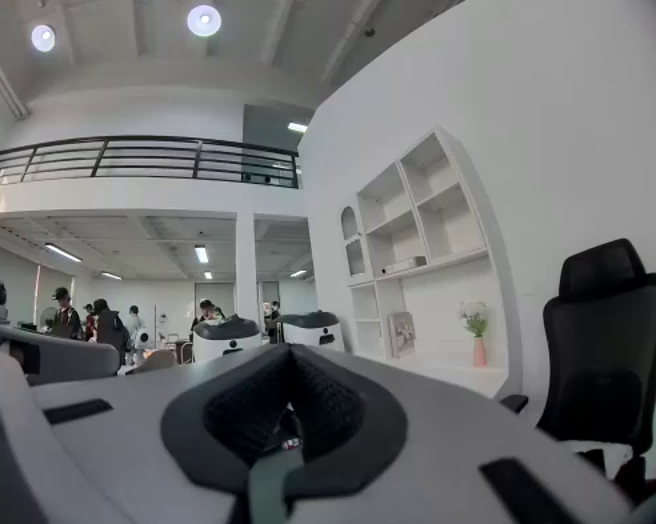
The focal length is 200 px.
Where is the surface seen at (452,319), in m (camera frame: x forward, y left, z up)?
(1.112, -0.737, -0.338)

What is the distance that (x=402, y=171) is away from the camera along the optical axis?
1.097 m

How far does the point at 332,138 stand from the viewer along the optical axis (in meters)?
2.143

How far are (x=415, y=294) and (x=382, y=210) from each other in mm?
668

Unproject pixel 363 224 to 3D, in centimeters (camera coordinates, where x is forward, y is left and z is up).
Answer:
(140.0, -24.9, 25.8)

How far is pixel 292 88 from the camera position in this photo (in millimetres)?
3461

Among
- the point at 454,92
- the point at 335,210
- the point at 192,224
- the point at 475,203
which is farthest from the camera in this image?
the point at 192,224

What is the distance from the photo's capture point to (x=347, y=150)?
1.922 m

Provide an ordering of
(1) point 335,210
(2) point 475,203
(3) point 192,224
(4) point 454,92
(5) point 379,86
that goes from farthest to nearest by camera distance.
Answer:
1. (3) point 192,224
2. (1) point 335,210
3. (5) point 379,86
4. (4) point 454,92
5. (2) point 475,203

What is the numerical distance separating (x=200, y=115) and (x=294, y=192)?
2356mm

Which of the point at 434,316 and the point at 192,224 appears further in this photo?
the point at 192,224

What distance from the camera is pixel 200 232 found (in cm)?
316.3

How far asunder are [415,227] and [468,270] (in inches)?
17.38

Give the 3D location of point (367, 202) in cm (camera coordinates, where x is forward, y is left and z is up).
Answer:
(148.4, -30.2, 44.6)

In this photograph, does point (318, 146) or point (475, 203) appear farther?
point (318, 146)

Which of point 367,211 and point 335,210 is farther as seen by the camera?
point 335,210

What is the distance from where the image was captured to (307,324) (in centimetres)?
171.1

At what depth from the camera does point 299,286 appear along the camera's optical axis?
6.774 metres

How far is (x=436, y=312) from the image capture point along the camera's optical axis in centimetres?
120.8

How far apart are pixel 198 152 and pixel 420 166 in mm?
2894

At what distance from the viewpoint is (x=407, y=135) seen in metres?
1.291

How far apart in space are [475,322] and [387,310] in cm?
56.5

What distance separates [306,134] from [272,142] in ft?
6.649
